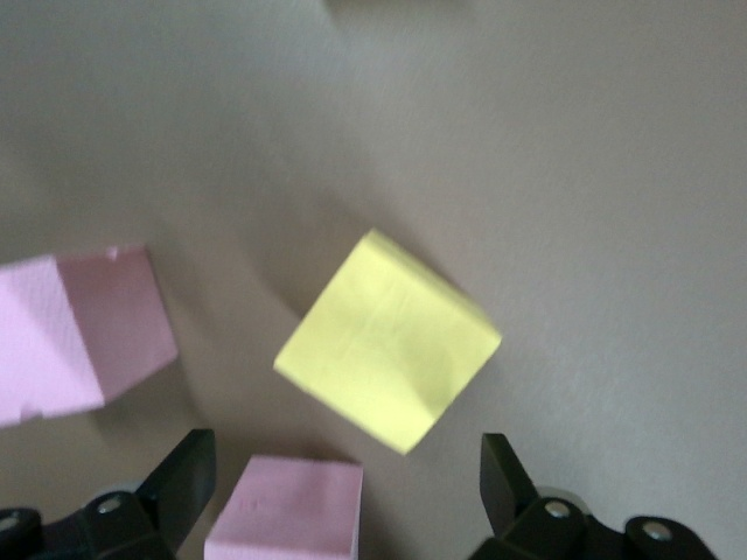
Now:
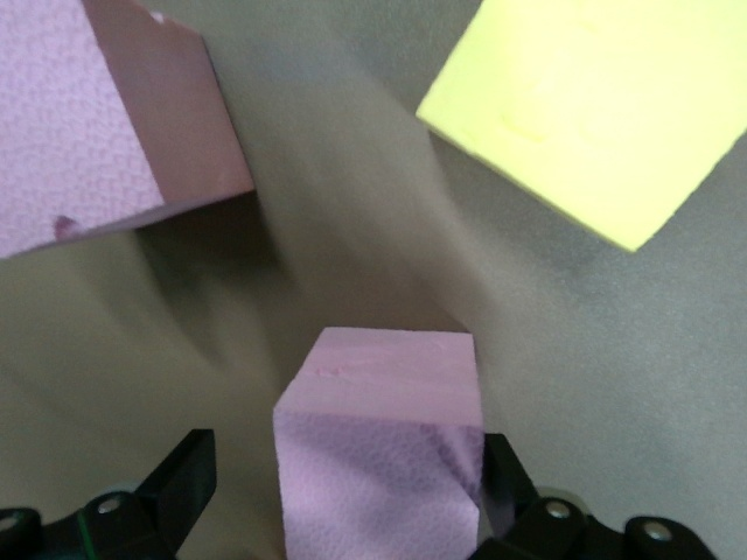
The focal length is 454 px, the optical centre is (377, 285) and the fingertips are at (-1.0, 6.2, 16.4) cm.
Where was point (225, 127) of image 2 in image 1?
[158, 314]
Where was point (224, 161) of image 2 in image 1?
[154, 345]
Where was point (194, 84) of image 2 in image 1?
[136, 292]
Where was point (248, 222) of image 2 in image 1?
[171, 377]
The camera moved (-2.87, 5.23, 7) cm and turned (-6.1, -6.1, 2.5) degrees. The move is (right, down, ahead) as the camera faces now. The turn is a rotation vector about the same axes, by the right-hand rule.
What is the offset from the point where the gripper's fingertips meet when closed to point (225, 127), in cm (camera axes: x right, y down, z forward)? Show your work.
In image 1: (158, 314)
Lens distortion: small
With the camera's turn undone = (158, 314) rotated by (6.1, 6.1, -2.5) degrees = (216, 273)
Shift in y = 273 - 127 = 146 px
Pixels from centre = 273 - 285 = -12 px
Depth = (focal length · move down - pixels from centre · move ahead) / shift = (454 · 5.23 - (-12) · 7) / 146 = (2374.42 - (-84)) / 146 = 2458.42 / 146 = 16.8 cm
Right of the camera = (x - centre x) · depth / focal length = (225 - 377) · 16.8 / 454 = -5.6 cm
Down from the camera = (y - centre y) · depth / focal length = (127 - 285) · 16.8 / 454 = -5.8 cm
From the fingertips = (right, down, depth) - fingertips = (-5.6, -5.8, 16.8) - (-1.0, 6.2, 16.4) = (-4.6, -12.0, 0.4) cm
Would closing now pinch that exact spot? no
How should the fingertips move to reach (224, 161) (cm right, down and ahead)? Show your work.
In image 1: (154, 345)
Lens distortion: small
With the camera's turn undone = (154, 345) rotated by (6.1, 6.1, -2.5) degrees = (215, 303)
Shift in y = 303 - 161 = 142 px
Pixels from centre = 303 - 285 = 18 px
Depth = (focal length · move down - pixels from centre · move ahead) / shift = (454 · 5.23 - 18 · 7) / 142 = (2374.42 - 126) / 142 = 2248.42 / 142 = 15.8 cm
Right of the camera = (x - centre x) · depth / focal length = (224 - 377) · 15.8 / 454 = -5.3 cm
Down from the camera = (y - centre y) · depth / focal length = (161 - 285) · 15.8 / 454 = -4.3 cm
From the fingertips = (right, down, depth) - fingertips = (-5.3, -4.3, 15.8) - (-1.0, 6.2, 16.4) = (-4.3, -10.5, -0.6) cm
Would closing now pinch that exact spot? no
